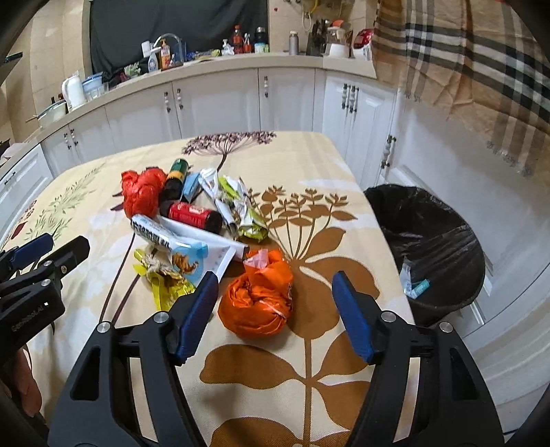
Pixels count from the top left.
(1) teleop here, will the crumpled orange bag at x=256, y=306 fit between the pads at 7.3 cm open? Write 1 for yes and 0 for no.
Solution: 1
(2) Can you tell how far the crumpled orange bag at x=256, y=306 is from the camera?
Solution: 109 mm
